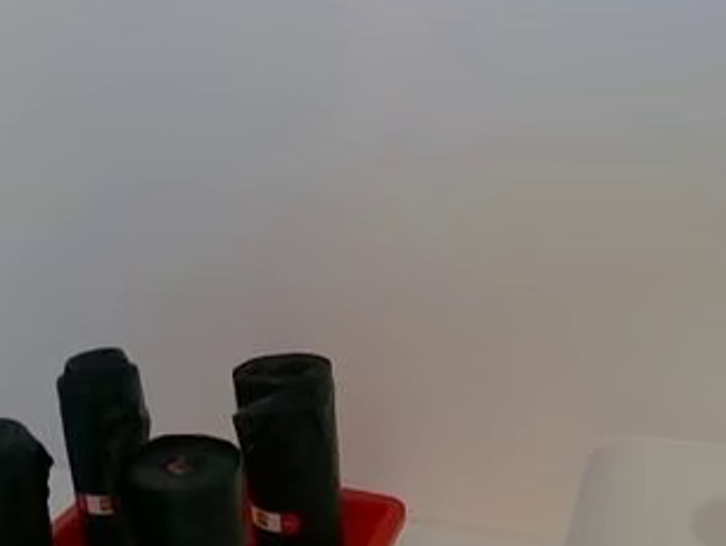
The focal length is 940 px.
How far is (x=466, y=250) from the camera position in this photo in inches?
21.65

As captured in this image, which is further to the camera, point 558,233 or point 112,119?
point 112,119

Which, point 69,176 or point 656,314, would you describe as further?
point 69,176

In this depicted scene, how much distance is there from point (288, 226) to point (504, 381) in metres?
0.162

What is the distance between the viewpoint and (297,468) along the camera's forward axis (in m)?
0.431

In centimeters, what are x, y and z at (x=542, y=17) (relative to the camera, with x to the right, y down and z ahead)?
(9.4, -13.2, 50.4)

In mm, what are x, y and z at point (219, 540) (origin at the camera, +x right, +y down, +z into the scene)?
(-53, 99, 337)

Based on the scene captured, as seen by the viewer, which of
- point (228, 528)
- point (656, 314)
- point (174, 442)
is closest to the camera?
point (228, 528)

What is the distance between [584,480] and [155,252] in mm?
318

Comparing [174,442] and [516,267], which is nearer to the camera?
[174,442]

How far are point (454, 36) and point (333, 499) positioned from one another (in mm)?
256

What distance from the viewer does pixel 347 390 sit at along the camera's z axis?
59.9 cm

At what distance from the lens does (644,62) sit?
0.493 m

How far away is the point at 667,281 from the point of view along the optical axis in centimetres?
51.8

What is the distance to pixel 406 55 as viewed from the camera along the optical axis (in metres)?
0.531

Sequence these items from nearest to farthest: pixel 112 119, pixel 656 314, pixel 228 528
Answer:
pixel 228 528 → pixel 656 314 → pixel 112 119

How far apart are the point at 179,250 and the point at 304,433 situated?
22.0cm

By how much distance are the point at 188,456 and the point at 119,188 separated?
0.297m

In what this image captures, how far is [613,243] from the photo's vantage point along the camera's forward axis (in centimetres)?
52.2

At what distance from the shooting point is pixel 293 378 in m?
0.428

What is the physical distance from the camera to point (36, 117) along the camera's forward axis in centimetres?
61.2

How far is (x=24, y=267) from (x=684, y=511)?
0.452 m

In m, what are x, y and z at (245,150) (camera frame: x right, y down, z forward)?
(-0.070, -0.072, 0.576)
